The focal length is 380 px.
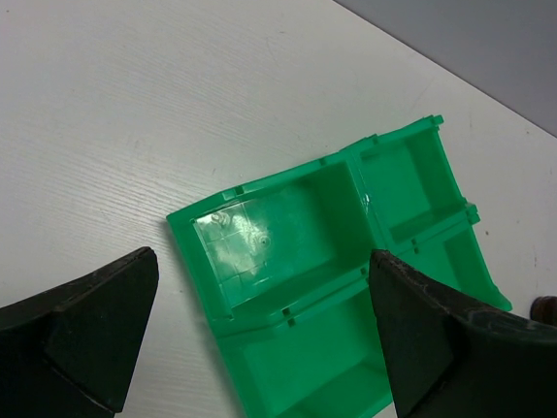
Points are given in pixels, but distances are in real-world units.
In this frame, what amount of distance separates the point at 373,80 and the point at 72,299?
48.7 centimetres

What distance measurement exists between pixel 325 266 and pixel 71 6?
0.366m

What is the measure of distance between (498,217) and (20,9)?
637 millimetres

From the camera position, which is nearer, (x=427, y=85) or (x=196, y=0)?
(x=196, y=0)

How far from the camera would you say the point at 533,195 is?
0.608 m

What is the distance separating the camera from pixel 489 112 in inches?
23.29

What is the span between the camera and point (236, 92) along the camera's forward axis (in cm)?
42.2

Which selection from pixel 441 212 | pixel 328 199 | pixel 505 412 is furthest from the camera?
pixel 441 212

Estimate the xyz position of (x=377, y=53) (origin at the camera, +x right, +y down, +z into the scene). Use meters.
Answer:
(0.134, -0.209, 0.514)

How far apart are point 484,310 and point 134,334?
0.104m

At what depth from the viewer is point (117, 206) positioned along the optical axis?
1.165 feet

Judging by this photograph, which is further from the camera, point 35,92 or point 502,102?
point 502,102

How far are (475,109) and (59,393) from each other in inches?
25.09

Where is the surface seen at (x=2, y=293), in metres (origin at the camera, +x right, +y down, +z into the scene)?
(-0.228, 0.070, 0.309)

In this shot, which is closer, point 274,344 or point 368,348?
point 274,344

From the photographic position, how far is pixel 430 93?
0.544 meters

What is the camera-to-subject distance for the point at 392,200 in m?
0.487

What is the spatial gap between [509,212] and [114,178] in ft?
1.823

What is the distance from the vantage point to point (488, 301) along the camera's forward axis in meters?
0.475

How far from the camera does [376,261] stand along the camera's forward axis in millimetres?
140

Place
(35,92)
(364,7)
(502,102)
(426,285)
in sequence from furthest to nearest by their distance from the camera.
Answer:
1. (502,102)
2. (364,7)
3. (35,92)
4. (426,285)

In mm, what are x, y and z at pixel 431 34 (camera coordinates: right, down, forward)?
(206, -235, 513)

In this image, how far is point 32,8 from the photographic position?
1.147 ft
